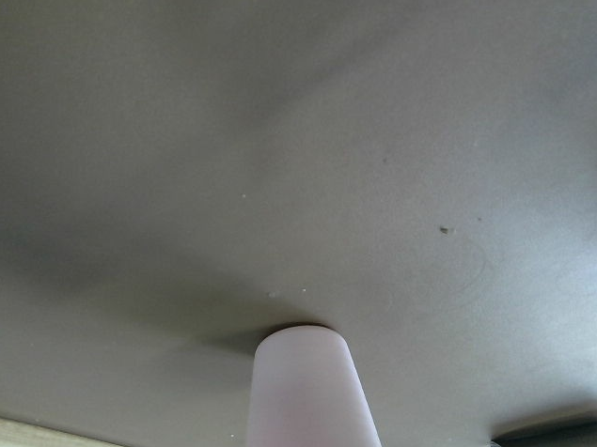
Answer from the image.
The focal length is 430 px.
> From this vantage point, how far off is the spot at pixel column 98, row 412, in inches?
12.7in
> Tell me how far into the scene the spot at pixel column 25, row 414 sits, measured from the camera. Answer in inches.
12.3in
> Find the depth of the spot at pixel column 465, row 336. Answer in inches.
11.3in
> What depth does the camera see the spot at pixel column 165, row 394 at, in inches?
12.2in
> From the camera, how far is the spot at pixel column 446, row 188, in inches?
7.4in
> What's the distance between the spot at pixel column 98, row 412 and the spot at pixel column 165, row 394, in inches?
2.3in
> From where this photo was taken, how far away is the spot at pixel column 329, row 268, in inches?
8.7in
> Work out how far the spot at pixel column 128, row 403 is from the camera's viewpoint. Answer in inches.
12.4in
